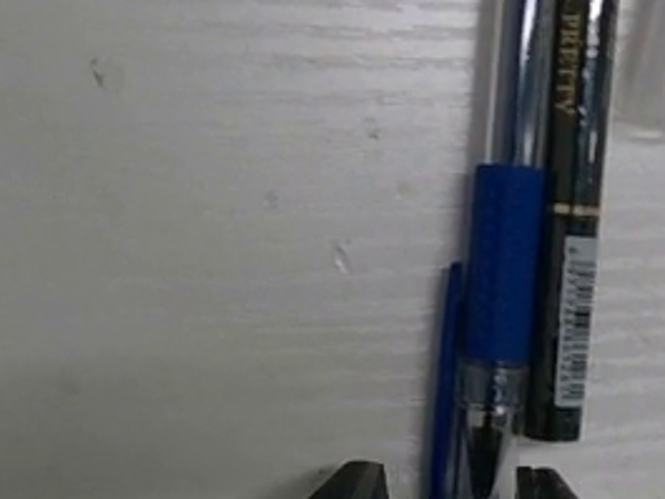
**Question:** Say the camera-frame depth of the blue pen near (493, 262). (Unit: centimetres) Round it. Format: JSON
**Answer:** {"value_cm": 15}

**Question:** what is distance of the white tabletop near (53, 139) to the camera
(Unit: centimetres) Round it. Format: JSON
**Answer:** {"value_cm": 15}

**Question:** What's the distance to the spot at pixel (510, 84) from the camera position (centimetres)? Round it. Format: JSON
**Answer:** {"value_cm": 15}

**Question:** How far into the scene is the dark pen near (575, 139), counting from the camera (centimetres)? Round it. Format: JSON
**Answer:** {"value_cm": 15}

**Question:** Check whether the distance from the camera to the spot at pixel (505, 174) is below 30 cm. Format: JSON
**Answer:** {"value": true}

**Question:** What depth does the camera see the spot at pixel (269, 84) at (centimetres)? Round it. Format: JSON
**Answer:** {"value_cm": 15}

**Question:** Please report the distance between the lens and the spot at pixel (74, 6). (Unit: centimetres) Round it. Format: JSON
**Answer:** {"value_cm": 15}

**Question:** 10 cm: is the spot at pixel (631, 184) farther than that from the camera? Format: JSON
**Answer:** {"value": true}

